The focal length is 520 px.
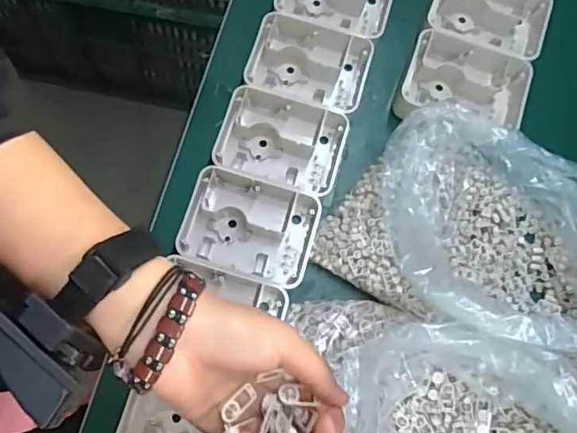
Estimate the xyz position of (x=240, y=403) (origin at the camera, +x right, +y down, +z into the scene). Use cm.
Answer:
(-2.8, 10.6, 29.4)

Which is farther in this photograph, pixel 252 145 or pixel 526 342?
pixel 252 145

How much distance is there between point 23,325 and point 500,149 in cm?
46.2

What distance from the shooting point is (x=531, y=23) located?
622 mm

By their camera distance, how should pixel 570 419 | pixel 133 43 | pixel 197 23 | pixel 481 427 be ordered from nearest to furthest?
pixel 570 419 < pixel 481 427 < pixel 197 23 < pixel 133 43

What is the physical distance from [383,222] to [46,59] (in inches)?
43.67

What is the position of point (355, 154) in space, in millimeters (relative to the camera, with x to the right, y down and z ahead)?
(73, -68, 581)

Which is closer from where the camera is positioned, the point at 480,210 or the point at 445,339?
the point at 445,339

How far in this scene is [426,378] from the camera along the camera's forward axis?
491mm

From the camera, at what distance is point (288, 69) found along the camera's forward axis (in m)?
0.592

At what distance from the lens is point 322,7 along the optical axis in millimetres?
613

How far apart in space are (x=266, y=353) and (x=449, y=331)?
235 millimetres

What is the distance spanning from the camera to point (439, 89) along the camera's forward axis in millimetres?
600

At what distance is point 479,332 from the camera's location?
0.446 meters

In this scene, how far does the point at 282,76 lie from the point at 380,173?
16.2cm

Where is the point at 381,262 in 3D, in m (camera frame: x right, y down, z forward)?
(0.087, 0.043, 0.504)

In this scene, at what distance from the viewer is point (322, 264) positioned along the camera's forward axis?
526mm

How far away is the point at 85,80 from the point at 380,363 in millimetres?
1197

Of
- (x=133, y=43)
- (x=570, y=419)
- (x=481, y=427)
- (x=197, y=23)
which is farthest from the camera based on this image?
(x=133, y=43)

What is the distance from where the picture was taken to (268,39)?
58.4cm

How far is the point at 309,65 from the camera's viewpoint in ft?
1.907

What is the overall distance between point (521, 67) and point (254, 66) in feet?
0.952

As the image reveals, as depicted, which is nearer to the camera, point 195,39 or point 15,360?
point 15,360
